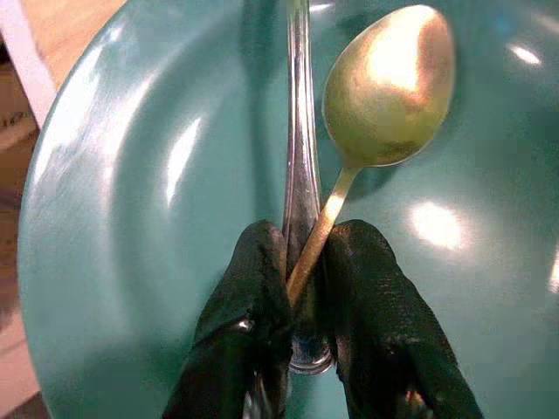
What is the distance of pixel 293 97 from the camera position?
10.5 cm

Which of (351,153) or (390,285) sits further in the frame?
(351,153)

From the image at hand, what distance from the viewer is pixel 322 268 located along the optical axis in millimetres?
90

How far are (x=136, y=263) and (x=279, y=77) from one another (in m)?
0.08

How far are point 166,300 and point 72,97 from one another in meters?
0.07

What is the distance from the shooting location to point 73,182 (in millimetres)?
114

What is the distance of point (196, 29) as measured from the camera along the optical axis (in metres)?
0.13

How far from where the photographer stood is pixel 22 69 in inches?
6.38

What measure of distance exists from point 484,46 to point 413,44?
3.2cm

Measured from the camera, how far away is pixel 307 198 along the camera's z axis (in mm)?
97

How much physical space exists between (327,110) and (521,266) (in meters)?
0.08

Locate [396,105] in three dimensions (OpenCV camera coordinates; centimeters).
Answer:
(3.5, -3.0, 10.5)

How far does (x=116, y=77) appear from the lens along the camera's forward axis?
0.394 ft

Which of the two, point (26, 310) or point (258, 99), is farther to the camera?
point (258, 99)

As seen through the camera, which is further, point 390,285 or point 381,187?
point 381,187

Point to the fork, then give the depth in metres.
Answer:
(300, 131), 0.102 metres

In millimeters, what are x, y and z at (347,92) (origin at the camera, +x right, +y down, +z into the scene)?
(20, -34, 106)

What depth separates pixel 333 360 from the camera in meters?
0.09
